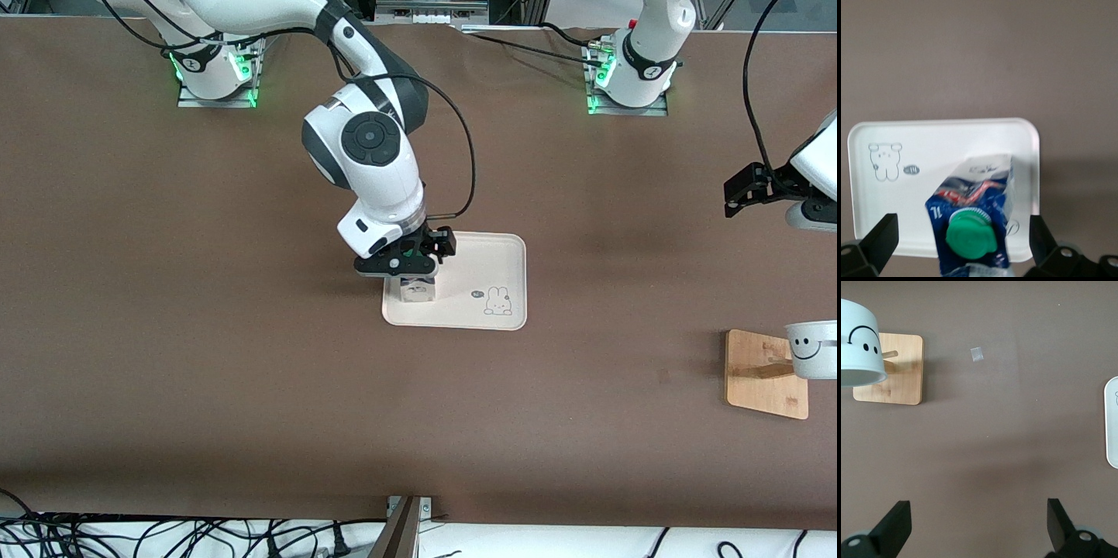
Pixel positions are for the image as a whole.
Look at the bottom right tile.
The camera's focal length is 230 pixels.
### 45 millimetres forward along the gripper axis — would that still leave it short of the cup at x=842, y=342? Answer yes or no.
Yes.

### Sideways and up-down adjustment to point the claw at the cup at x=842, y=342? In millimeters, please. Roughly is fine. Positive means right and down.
[-162, -137]

